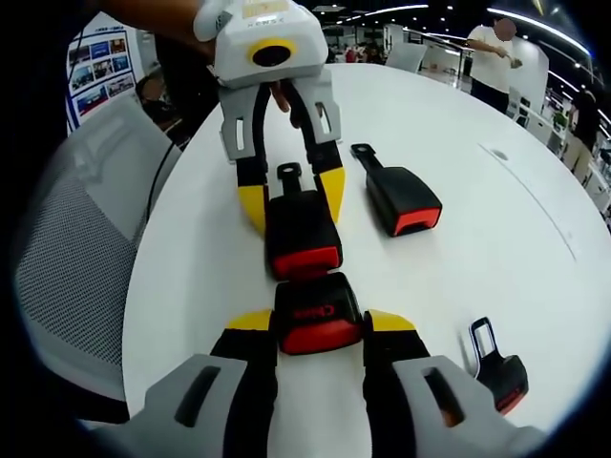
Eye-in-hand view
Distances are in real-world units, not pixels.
As the crow flies, point column 433, row 330 to point column 452, row 345 is 2.0 cm.
Measured from the camera, point column 462, row 98 is 56.4 cm away.
The real-world distance between point column 462, row 98 and point column 299, row 139 is approximately 83.7 cm.
